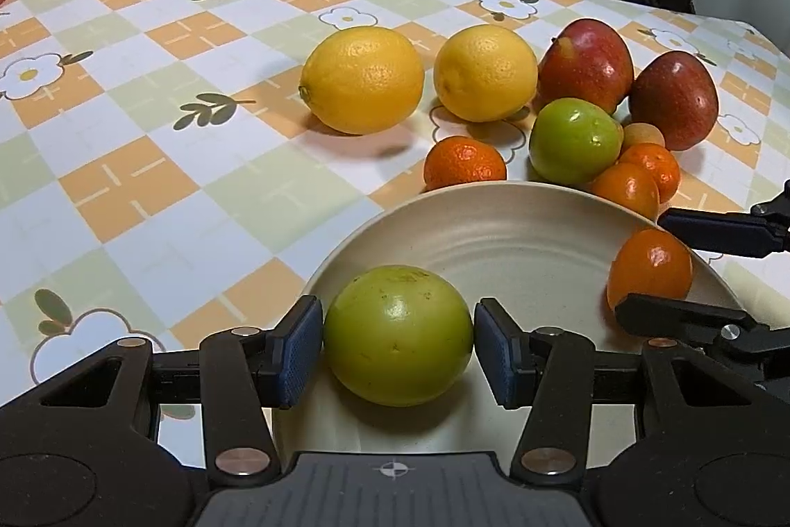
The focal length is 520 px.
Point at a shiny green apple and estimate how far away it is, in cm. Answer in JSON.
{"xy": [575, 139], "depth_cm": 24.5}
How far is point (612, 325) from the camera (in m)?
0.202
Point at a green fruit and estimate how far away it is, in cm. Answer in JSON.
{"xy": [398, 335], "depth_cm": 13.8}
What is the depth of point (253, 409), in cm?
7.5
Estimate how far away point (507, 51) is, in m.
0.272
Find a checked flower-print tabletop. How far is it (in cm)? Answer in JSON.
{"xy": [93, 132], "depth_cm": 25.0}
